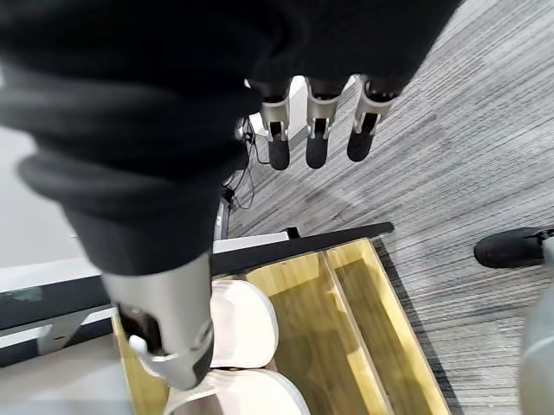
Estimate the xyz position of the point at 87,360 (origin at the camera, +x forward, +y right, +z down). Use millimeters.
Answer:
(376, -248, 194)

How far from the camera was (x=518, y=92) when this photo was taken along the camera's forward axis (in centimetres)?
47.0

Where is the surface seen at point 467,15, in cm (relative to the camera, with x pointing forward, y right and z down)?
(51.5, 38.9, -39.7)

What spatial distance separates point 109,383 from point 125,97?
46.3 cm

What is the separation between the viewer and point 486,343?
1.712 ft

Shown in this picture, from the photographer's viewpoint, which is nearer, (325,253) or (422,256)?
(325,253)

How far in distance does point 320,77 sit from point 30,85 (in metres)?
0.06

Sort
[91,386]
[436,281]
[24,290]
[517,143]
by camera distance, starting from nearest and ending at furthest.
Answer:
[24,290]
[91,386]
[517,143]
[436,281]

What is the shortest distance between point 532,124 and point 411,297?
394 mm

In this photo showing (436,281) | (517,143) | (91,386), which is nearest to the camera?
(91,386)

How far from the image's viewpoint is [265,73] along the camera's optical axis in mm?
64

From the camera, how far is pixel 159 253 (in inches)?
2.07

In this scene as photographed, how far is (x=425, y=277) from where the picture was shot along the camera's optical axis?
0.59 meters

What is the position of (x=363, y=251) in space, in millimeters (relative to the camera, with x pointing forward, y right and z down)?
(577, 208, 64)

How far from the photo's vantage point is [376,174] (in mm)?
645

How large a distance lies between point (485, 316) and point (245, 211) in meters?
0.70

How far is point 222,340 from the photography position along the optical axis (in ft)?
1.05

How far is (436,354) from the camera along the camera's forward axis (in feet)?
1.91

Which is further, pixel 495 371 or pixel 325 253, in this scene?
pixel 495 371

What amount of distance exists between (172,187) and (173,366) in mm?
47

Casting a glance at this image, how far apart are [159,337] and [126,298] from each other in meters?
0.01

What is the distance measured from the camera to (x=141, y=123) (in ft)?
0.14

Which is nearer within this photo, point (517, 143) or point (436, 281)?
point (517, 143)
